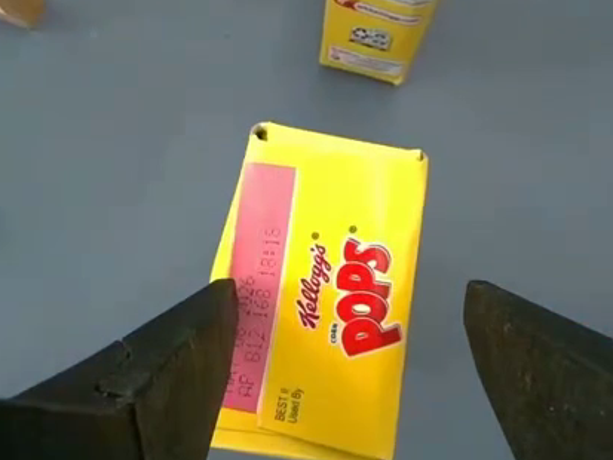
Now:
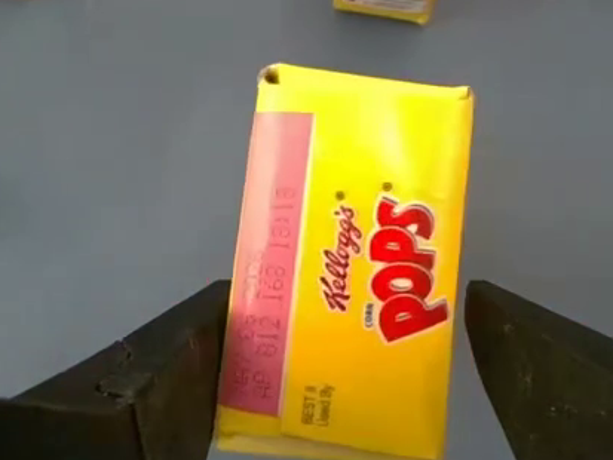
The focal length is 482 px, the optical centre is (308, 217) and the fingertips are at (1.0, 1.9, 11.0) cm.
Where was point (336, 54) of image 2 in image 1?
[318, 106]
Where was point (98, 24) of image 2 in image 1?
[98, 59]
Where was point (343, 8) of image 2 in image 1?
[328, 64]
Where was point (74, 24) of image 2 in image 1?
[74, 58]
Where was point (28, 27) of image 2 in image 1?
[29, 56]
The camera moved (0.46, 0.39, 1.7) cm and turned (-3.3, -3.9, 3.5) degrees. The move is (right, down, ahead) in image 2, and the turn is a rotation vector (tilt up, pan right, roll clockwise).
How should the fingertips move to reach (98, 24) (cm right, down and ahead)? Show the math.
Same point in image 1: (98, 59)
Lens distortion: small
Corrected for the turn = (98, 59) rotated by (3.3, 3.9, -3.5) degrees = (122, 45)
Shift in x = 122 - 98 = 24 px
Pixels from centre = 122 - 308 = -186 px
Depth = (focal length * move right - pixels from centre * move ahead) / shift = (482 * 0.46 - (-186) * 1.7) / 24 = (221.72 - (-316.2)) / 24 = 537.92 / 24 = 22.4 cm
Right of the camera = (x - centre x) * depth / focal length = (98 - 308) * 22.4 / 482 = -9.8 cm
Down from the camera = (y - centre y) * depth / focal length = (24 - 217) * 22.4 / 482 = -9.0 cm
From the fingertips = (right, down, depth) - fingertips = (-9.8, -9.0, 22.4) - (1.0, 1.9, 11.0) = (-10.8, -10.9, 11.4) cm
If I closed now, would that point be between the fingertips? no
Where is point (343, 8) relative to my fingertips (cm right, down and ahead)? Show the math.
Same point in image 1: (328, 64)
Lens distortion: small, but the parallax is too slight for a reliable depth
Depth by eye: about 21.0 cm
Right of the camera = (x - centre x) * depth / focal length = (343 - 308) * 21.0 / 482 = 1.5 cm
Down from the camera = (y - centre y) * depth / focal length = (8 - 217) * 21.0 / 482 = -9.1 cm
From the fingertips = (right, down, depth) - fingertips = (1.5, -9.1, 21.0) - (1.0, 1.9, 11.0) = (0.5, -11.0, 10.0) cm
If I closed now, would that point be between the fingertips? no
